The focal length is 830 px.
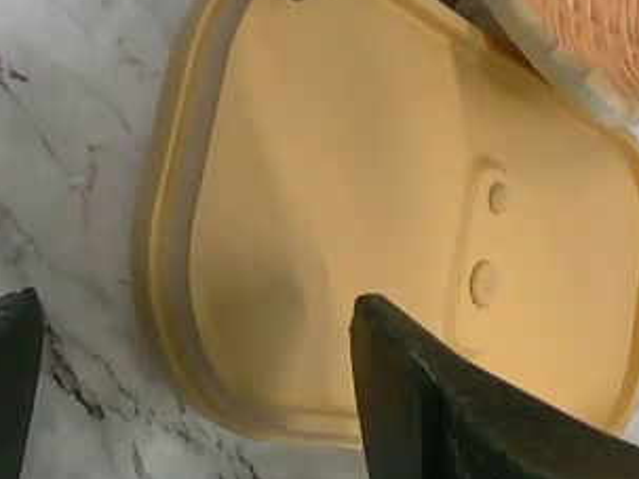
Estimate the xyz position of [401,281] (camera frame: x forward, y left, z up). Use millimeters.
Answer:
(183, -17, -9)

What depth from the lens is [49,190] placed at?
0.18 m

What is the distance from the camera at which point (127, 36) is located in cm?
20.0

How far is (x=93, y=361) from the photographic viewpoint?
185 millimetres

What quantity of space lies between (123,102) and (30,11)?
0.100 feet

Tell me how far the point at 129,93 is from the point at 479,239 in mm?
92

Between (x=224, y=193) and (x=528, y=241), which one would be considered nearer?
(x=224, y=193)

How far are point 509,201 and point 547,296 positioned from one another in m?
0.03

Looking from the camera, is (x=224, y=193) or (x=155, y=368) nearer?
(x=224, y=193)

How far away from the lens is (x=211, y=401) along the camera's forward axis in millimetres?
150

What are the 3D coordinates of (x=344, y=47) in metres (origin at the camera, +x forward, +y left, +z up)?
(0.168, -0.005, 0.039)

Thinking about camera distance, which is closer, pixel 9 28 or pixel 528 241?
pixel 9 28

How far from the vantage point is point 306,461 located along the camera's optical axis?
213 millimetres

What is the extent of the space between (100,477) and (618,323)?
158mm

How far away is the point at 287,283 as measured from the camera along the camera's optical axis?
15.9cm

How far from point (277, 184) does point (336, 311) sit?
30mm

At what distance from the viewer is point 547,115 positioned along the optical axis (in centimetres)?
22.2

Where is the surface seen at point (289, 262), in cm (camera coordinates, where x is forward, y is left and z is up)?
(15.9, 0.6, -0.4)

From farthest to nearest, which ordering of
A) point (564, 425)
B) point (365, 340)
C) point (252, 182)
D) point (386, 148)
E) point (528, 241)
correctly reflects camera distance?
point (528, 241)
point (386, 148)
point (252, 182)
point (365, 340)
point (564, 425)

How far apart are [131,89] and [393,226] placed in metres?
0.07

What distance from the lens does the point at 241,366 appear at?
152mm

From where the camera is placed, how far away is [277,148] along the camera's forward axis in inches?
6.13

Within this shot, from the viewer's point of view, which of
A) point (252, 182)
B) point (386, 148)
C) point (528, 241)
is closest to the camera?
point (252, 182)
